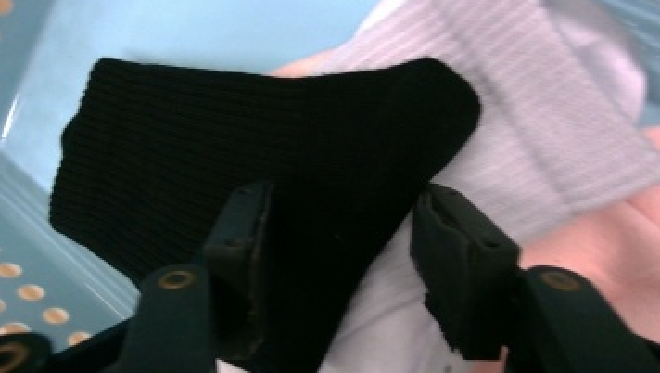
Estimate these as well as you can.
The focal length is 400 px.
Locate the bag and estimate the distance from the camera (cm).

Can't see any bag

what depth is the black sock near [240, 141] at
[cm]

~11.9 cm

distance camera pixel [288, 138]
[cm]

~11.3 cm

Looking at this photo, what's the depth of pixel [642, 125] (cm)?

~11.4 cm

